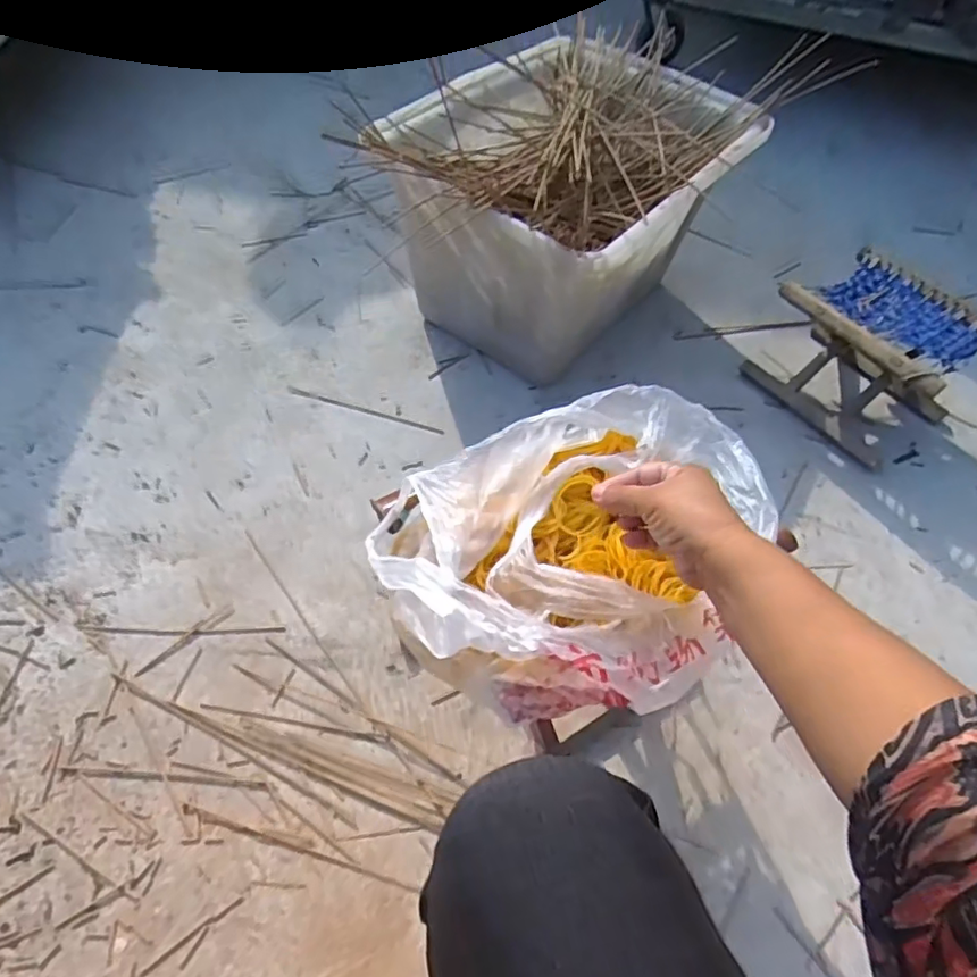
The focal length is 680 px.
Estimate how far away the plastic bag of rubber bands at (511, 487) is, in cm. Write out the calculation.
Edge pixels: (365, 539), (773, 539)
Physical span: about 33.9 cm
Span in pixels = 773 - 365 = 408 px
Depth = focal length * physical span / span in pixels = 680 * 33.9 / 408 = 56.5 cm
